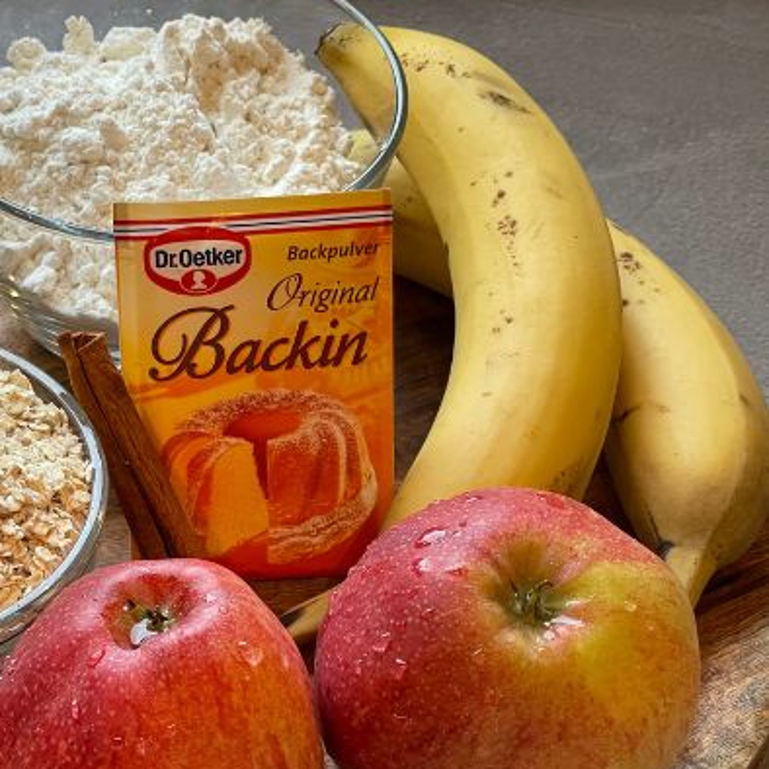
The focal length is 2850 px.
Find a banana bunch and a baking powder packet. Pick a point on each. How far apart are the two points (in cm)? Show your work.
Banana bunch: pixel (654, 397), depth ~ 74.9 cm
Baking powder packet: pixel (266, 367), depth ~ 70.6 cm
Gap in the image plane ~ 10.4 cm
Depth gap = 74.9 - 70.6 = 4.3 cm
Straight-line distance = sqrt(gap in the image plane**2 + depth gap**2) = sqrt(10.4**2 + 4.3**2) = 11.3 cm
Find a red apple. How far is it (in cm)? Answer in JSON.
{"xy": [506, 672], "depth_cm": 61.4}
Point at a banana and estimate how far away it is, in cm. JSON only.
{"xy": [498, 270], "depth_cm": 75.4}
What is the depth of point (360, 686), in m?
0.632
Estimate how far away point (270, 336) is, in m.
0.703
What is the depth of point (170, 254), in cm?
68.8
